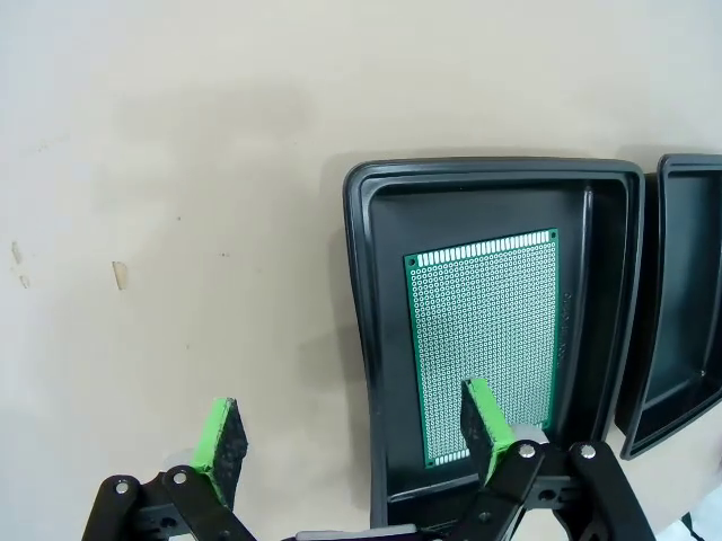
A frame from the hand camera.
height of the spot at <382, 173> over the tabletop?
0.03 m.
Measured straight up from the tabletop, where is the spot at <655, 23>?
0.00 m.
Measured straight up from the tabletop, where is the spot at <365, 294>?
0.03 m.
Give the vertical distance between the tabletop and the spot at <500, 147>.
0.00 m.
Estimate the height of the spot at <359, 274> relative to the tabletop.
0.03 m.
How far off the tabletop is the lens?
0.16 m.
